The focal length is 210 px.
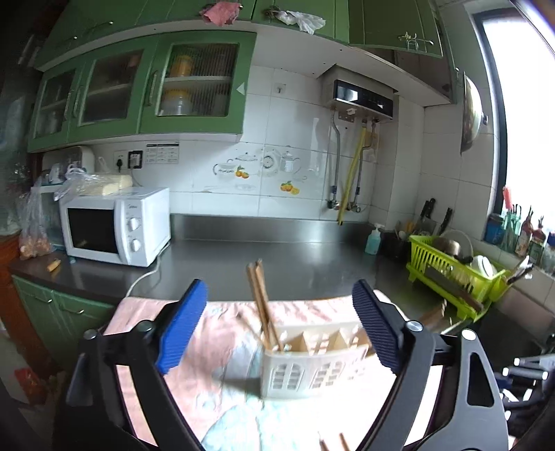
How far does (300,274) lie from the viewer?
2.518 ft

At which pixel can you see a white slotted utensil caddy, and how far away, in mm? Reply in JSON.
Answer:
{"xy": [312, 364], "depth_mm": 241}

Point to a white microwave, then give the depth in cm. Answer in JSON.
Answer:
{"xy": [118, 225], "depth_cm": 55.8}

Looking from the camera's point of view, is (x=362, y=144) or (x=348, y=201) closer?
(x=362, y=144)

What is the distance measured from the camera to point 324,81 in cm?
88.0

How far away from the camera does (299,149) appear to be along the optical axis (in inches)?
39.72

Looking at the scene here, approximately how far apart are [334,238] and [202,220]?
0.704 meters

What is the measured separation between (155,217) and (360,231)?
105.9cm

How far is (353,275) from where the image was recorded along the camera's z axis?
790 mm

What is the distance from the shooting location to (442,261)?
60.1 cm

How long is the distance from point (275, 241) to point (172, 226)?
0.521m

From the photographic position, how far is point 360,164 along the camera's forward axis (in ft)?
3.513

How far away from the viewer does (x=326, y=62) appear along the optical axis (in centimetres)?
71.7

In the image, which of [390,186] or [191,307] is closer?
[191,307]

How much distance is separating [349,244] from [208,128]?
94.2 cm

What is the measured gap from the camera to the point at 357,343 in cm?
31.9

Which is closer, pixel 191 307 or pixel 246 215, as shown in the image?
pixel 191 307

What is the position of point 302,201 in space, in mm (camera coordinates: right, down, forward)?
(118, -117, 1090)

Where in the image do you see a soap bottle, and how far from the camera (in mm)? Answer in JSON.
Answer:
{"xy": [373, 239], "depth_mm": 1034}

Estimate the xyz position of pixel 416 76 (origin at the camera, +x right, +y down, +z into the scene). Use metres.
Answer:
(0.808, -0.873, 0.839)

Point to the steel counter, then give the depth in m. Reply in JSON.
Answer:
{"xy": [295, 263], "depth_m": 0.860}

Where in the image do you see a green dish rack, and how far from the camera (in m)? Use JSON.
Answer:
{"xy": [451, 274], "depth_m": 0.556}
